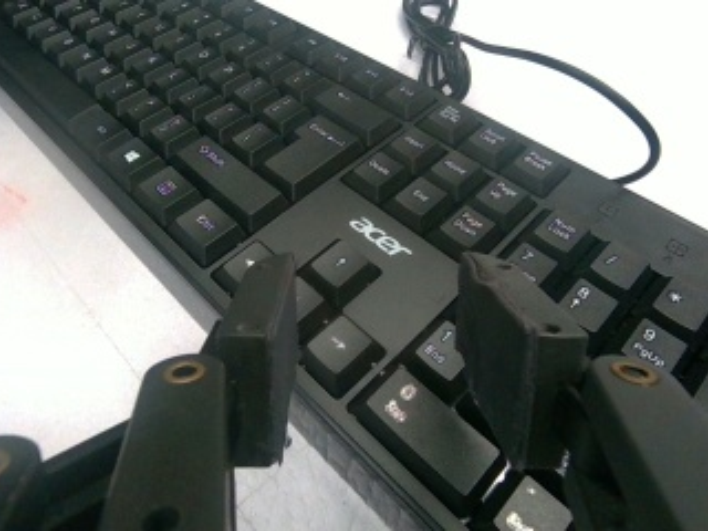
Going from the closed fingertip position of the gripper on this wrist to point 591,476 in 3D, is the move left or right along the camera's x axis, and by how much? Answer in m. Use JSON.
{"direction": "right", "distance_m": 0.028}

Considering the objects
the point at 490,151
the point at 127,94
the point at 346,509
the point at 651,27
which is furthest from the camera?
the point at 651,27

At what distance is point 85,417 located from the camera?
13.6 centimetres

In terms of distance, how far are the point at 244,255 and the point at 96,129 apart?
0.307ft

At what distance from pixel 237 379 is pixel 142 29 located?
22.3 centimetres

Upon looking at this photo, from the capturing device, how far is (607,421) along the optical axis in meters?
0.062

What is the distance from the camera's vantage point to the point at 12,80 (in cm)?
21.7

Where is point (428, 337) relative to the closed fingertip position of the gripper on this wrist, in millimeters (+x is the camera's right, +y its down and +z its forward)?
(16, 14, 23)

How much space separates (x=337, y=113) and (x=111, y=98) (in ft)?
0.318

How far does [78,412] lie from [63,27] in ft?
0.680

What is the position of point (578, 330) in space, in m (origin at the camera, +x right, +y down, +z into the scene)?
(0.033, 0.010, 0.072)

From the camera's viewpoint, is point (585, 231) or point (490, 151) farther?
point (490, 151)

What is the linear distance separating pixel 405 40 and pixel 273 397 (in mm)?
243

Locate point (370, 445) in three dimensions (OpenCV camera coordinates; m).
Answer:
(0.004, 0.045, 0.119)

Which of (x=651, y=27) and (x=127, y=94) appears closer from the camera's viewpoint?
(x=127, y=94)

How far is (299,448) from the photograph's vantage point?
13.2cm

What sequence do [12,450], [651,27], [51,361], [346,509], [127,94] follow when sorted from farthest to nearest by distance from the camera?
1. [651,27]
2. [127,94]
3. [51,361]
4. [346,509]
5. [12,450]

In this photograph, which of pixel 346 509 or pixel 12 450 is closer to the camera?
pixel 12 450

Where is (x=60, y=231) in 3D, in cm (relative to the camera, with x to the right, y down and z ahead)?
(-11.2, -1.3, 17.9)

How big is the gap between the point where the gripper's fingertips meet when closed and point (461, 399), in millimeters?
39

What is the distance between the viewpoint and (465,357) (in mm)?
98

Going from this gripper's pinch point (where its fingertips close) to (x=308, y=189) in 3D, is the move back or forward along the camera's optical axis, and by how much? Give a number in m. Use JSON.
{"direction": "forward", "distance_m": 0.057}

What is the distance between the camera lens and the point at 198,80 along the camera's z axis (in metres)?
0.209

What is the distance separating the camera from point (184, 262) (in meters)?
0.153

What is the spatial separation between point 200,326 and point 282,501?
0.198ft

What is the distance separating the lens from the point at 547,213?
6.32 inches

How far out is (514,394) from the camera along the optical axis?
7.6 centimetres
